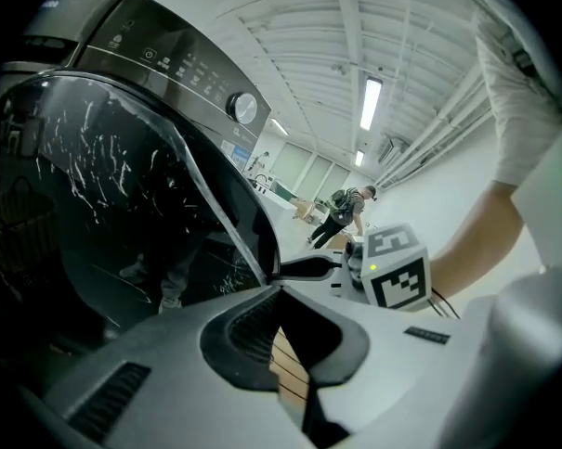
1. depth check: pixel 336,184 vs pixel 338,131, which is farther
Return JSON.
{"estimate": "pixel 336,184"}
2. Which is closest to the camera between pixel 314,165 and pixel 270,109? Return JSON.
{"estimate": "pixel 270,109"}
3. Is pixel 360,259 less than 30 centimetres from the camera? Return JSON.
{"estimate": true}
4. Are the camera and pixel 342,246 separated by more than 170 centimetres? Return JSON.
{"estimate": true}
